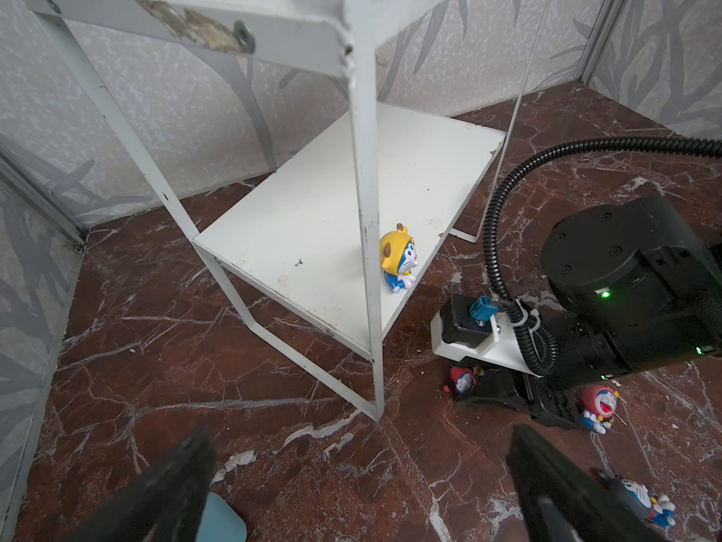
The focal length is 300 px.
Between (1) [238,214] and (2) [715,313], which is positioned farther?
(1) [238,214]

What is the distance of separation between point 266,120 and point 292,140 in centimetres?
6.4

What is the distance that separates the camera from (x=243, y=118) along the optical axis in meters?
0.57

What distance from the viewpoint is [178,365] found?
0.39 meters

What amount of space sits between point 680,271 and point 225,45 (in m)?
0.24

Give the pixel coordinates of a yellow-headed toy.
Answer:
(398, 258)

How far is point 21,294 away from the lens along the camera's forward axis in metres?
0.46

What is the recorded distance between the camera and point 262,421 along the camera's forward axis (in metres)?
0.34

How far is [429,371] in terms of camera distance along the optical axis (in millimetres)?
361

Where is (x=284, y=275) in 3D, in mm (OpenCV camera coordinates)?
(-62, 3, 250)

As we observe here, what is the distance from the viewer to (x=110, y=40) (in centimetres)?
43.7

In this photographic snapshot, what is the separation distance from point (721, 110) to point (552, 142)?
0.32m

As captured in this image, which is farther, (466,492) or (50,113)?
(50,113)

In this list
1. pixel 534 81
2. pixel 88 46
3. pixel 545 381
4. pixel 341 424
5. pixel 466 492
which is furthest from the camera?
pixel 534 81

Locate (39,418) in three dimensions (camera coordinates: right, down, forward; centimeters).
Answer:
(-38.3, 16.3, 36.3)

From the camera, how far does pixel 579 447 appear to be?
0.30 m

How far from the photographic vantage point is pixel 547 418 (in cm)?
24.6

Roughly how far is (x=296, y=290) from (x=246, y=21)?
0.18 metres
